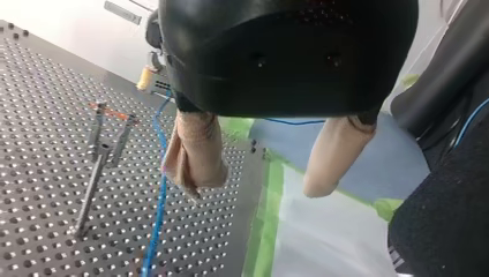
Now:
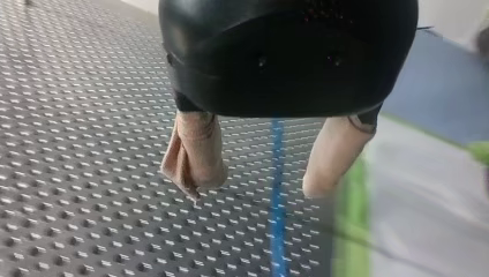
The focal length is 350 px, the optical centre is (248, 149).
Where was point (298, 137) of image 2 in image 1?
[216, 194]
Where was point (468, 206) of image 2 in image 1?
[367, 262]
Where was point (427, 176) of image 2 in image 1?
[333, 232]
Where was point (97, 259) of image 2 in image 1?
out of view
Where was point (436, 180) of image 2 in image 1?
[341, 237]
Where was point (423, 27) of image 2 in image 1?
hidden
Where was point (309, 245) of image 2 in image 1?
out of view
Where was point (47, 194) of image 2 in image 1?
out of view
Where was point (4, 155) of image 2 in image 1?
out of view
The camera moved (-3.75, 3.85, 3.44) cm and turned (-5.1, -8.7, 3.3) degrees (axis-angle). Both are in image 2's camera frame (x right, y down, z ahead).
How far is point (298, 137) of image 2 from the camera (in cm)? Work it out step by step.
In image 1: (216, 194)
Lens distortion: small
Corrected for the turn = (216, 194) rotated by (5.1, 8.7, -3.3) degrees = (271, 163)
Shift in x = 271 - 298 = -27 px
Pixels from centre = 271 - 248 = 23 px
Depth = (focal length * move right - pixels from centre * move ahead) / shift = (350 * (-3.75) - 23 * 3.44) / (-27) = (-1312.5 - 79.12) / (-27) = -1391.62 / (-27) = 51.5 cm
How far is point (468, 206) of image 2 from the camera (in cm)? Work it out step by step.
In image 1: (367, 262)
Lens distortion: small
Corrected for the turn = (367, 262) rotated by (5.1, 8.7, -3.3) degrees = (432, 226)
Shift in x = 432 - 468 = -36 px
Pixels from centre = 432 - 248 = 184 px
Depth = (focal length * move right - pixels from centre * move ahead) / shift = (350 * (-3.75) - 184 * 3.44) / (-36) = (-1312.5 - 632.96) / (-36) = -1945.46 / (-36) = 54.0 cm
